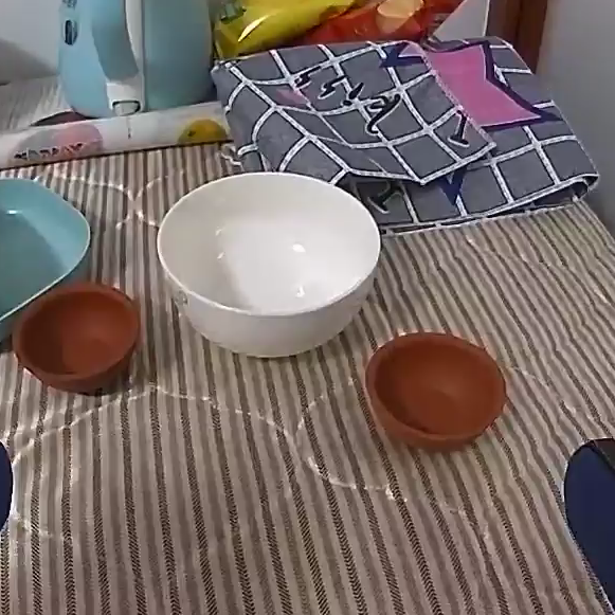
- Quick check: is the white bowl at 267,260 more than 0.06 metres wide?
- Yes.
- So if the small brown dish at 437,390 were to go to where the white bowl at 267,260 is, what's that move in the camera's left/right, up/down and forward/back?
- Left: 0.093 metres, up: 0.069 metres, forward: 0.058 metres.
